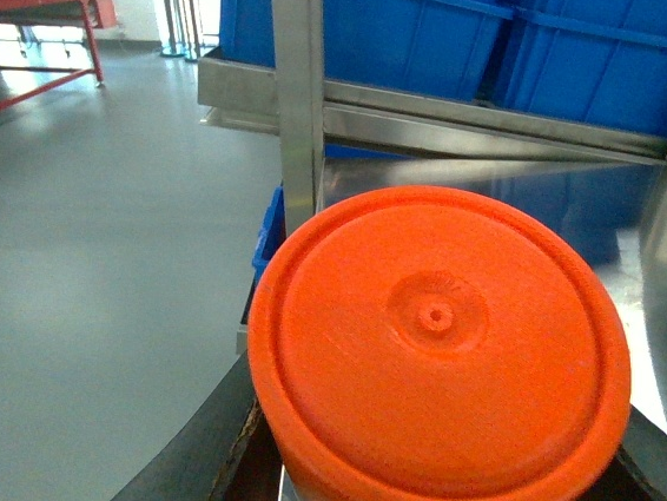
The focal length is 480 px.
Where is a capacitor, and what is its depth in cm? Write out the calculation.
Pixel: (438, 336)
Opposite edges: (249, 343), (626, 343)
Apparent span = 626 - 249 = 377 px
Physical span ~ 5.2 cm
Depth = focal length * physical span / apparent span = 480 * 5.2 / 377 = 6.6 cm
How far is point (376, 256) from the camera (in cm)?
6.8
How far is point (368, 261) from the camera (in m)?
0.068
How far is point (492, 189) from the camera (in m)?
0.653
